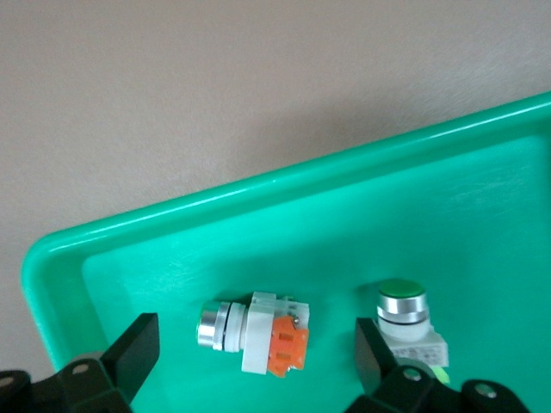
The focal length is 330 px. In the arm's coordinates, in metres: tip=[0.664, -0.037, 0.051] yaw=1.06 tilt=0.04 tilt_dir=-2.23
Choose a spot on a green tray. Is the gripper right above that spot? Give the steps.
Green tray: pixel (441, 206)
Going straight down, the gripper lands at: (261, 319)
Offset right in the picture ~ 0.108 m
Offset up in the picture ~ 0.059 m
Picture right, in the arm's axes = (cos(yaw), sin(yaw)) = (cos(1.06), sin(1.06)) = (0.489, 0.872)
Picture up, in the arm's axes = (-sin(yaw), cos(yaw)) = (-0.872, 0.489)
Move = offset right * picture right + offset up * picture up = 0.108 * (0.489, 0.872) + 0.059 * (-0.872, 0.489) = (0.001, 0.123) m
New position = tip + move = (0.664, -0.037) + (0.001, 0.123) = (0.665, 0.086) m
Distance to move = sqrt(0.001**2 + 0.123**2) = 0.123 m
Lined up (within 0.02 m)? 0.123 >= 0.02, so no
